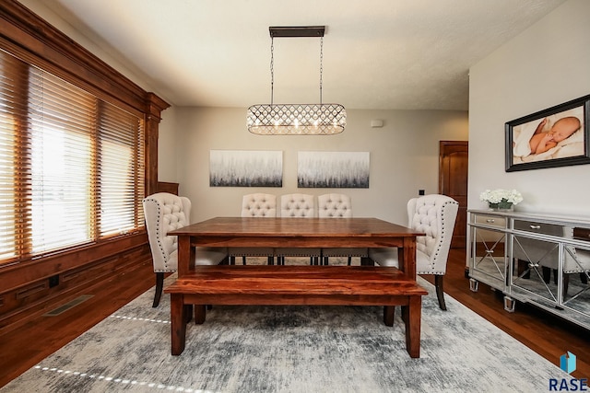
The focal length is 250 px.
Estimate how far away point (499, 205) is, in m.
2.422
